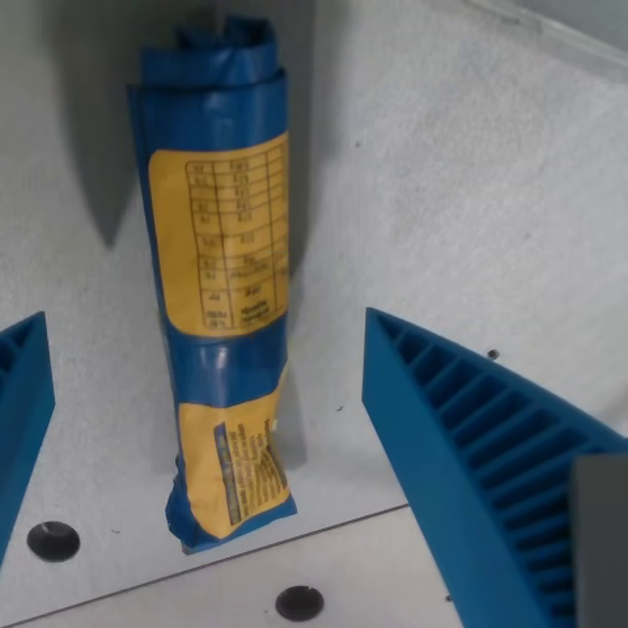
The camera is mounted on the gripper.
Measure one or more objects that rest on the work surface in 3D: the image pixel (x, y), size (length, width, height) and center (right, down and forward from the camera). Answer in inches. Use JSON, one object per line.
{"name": "blue and yellow packet", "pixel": [209, 111], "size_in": [5.7, 1.5, 1.3], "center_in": [-1.0, -0.1, 8.5]}

